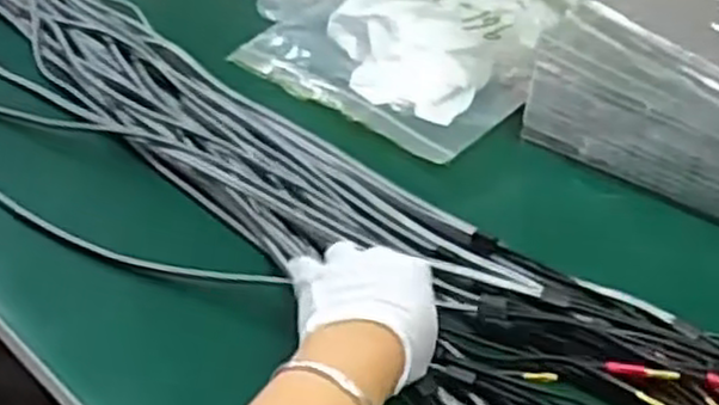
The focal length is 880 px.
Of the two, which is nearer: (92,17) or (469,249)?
(469,249)

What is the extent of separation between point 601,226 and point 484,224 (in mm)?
100

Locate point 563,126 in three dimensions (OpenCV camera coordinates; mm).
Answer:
(184, -69, 782)

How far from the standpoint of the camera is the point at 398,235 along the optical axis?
66.2cm

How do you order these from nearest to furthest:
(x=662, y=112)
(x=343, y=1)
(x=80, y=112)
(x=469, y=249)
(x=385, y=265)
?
1. (x=385, y=265)
2. (x=469, y=249)
3. (x=662, y=112)
4. (x=80, y=112)
5. (x=343, y=1)

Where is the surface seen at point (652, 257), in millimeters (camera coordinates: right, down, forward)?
(241, 45, 701)

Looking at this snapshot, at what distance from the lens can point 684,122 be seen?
0.709 m

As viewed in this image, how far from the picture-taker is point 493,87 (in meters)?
0.838

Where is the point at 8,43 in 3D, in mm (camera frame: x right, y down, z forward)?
(-339, -155, 903)

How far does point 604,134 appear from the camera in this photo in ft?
2.498

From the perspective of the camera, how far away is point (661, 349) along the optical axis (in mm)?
562

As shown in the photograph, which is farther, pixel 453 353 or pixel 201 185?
pixel 201 185

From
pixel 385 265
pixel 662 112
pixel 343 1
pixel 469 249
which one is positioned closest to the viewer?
pixel 385 265

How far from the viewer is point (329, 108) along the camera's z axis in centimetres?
82.4

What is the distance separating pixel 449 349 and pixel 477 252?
115mm

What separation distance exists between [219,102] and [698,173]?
1.409ft

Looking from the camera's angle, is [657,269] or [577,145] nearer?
[657,269]

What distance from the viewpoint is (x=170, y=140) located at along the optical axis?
76.8cm

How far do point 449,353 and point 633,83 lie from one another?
0.322 m

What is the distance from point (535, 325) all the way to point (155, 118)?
0.403 meters

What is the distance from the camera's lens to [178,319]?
2.500ft

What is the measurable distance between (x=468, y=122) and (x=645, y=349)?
30.7 centimetres

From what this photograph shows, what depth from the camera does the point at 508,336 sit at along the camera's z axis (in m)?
0.567
